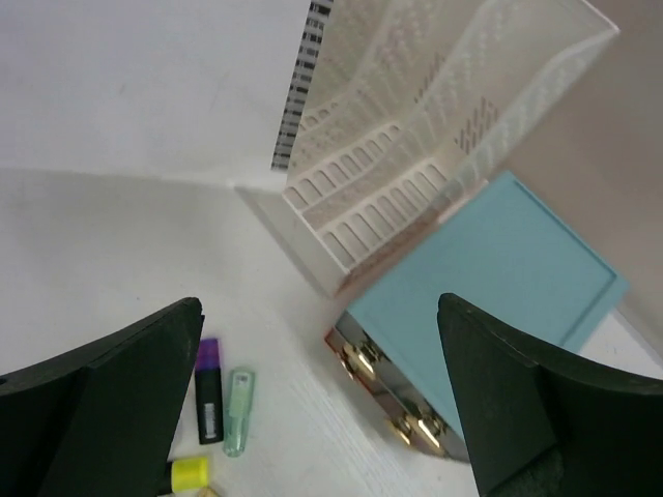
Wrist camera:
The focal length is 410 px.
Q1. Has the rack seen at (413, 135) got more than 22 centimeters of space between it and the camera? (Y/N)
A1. Y.

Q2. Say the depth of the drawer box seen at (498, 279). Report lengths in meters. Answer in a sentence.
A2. The drawer box seen at (498, 279) lies at roughly 0.369 meters from the camera.

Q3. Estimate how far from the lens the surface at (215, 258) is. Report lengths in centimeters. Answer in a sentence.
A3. Measured from the camera, the surface at (215, 258) is 48.9 centimeters away.

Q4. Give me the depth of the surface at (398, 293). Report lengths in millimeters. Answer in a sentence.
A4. Measured from the camera, the surface at (398, 293) is 349 millimeters away.

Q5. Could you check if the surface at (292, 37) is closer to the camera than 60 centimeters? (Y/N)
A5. Y.

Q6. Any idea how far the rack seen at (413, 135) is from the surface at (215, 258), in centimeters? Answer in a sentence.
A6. The Euclidean distance from the rack seen at (413, 135) to the surface at (215, 258) measures 27.0 centimeters.

